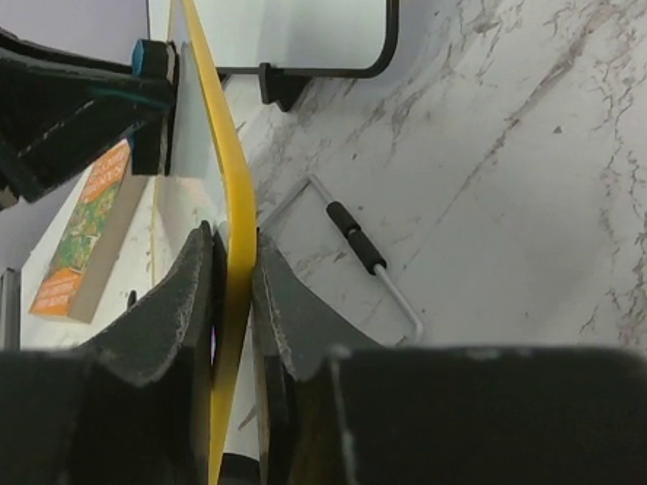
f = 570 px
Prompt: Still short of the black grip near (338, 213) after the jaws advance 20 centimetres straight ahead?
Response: no

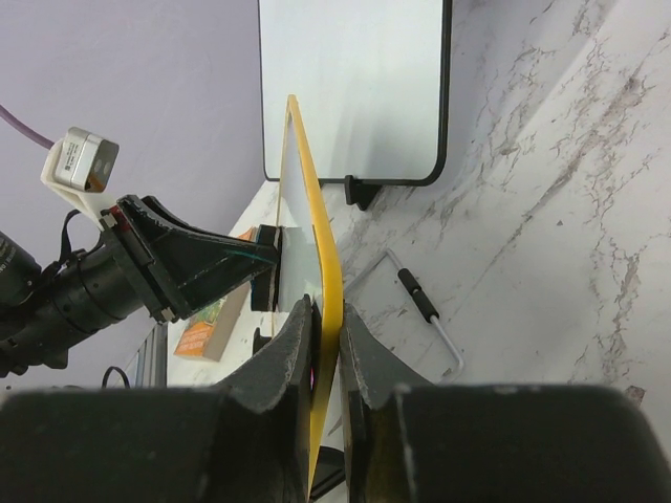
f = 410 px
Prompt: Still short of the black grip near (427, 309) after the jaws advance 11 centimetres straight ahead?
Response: no

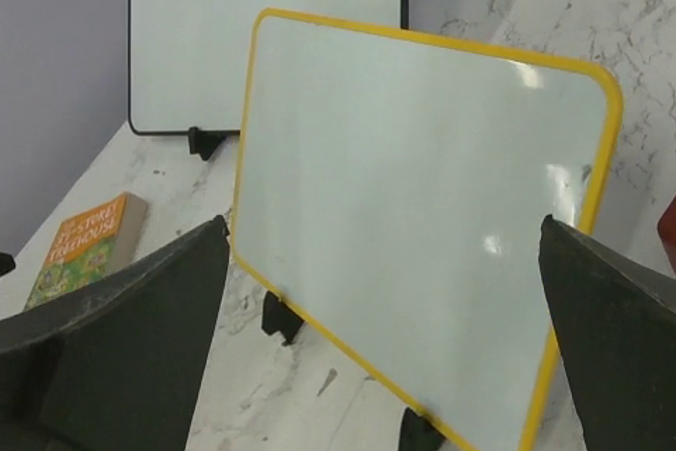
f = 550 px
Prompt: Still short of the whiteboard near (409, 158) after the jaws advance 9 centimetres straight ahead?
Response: yes

